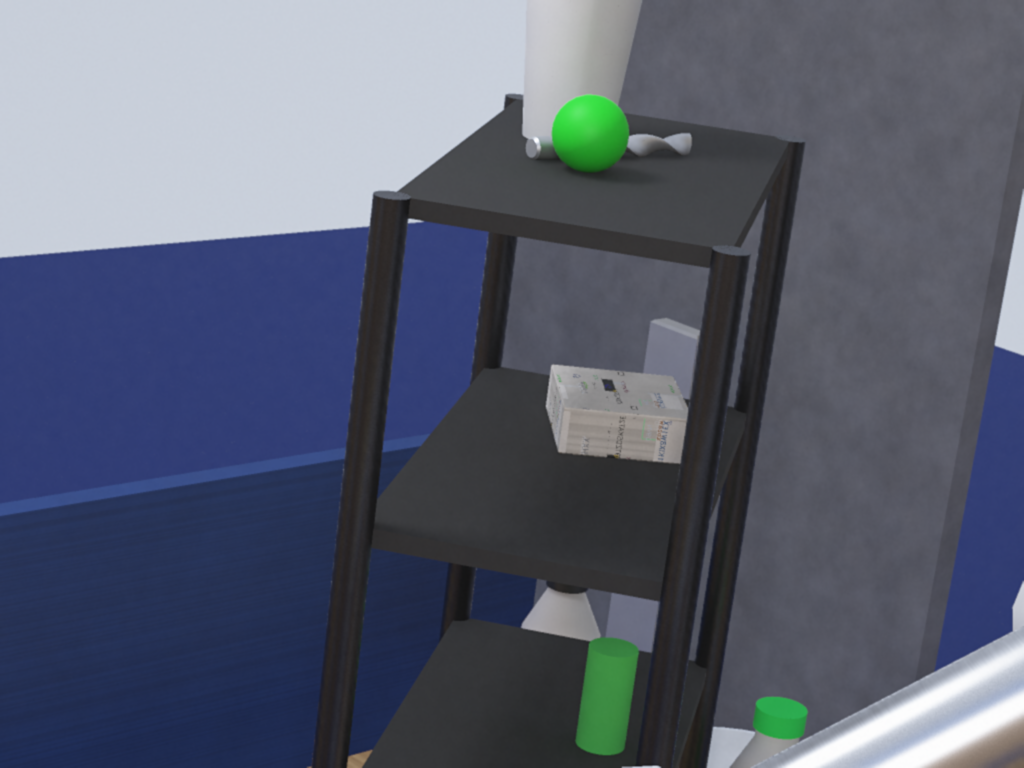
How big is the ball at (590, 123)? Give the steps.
Physical span ≈ 3.9 cm
Endpoints: (590, 95), (590, 172)
Span in the image = 172 − 95 = 77 px
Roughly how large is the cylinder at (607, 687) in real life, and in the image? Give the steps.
Physical span ≈ 6.5 cm
Endpoints: (598, 753), (615, 638)
Span in the image = √((615 − 598)² + (753 − 638)²) = 116 px
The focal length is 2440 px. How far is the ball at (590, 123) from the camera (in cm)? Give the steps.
Distance = focal length × physical span ÷ span in the image = 2440 × 3.9 ÷ 77 = 123.6 cm
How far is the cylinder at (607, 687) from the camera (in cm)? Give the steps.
Distance = focal length × physical span ÷ span in the image = 2440 × 6.5 ÷ 116 = 136.7 cm
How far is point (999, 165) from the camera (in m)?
3.151
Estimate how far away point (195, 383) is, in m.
5.467
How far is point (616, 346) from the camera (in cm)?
369.9
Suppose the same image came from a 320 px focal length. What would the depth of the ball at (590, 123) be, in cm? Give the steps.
Distance = focal length × physical span ÷ span in the image = 320 × 3.9 ÷ 77 = 16.2 cm
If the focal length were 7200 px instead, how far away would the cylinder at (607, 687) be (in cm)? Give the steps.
Distance = focal length × physical span ÷ span in the image = 7200 × 6.5 ÷ 116 = 403.4 cm
